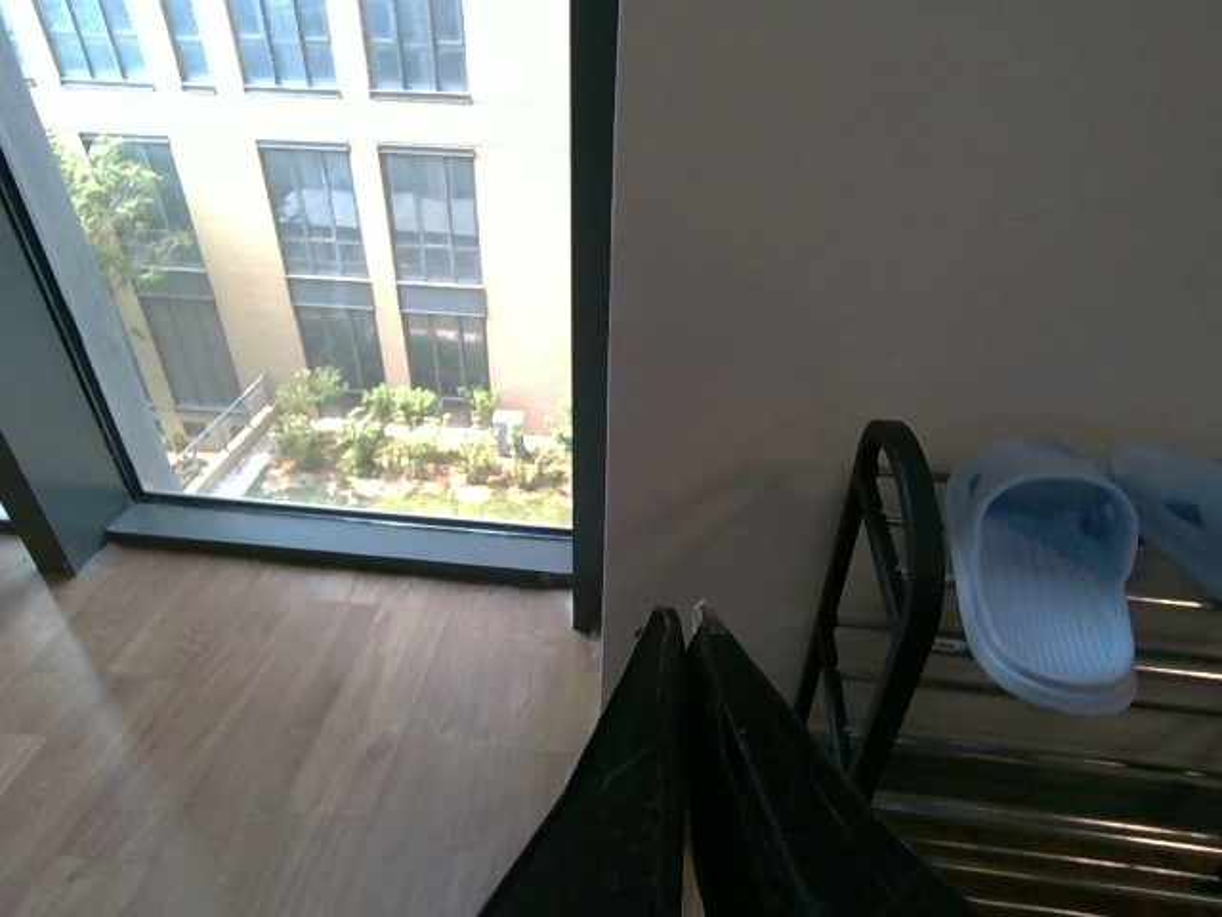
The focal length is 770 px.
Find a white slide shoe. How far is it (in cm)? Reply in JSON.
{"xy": [1041, 533], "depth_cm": 45.5}
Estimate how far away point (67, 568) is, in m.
1.170
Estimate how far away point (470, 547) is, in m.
1.191
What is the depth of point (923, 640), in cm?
41.6
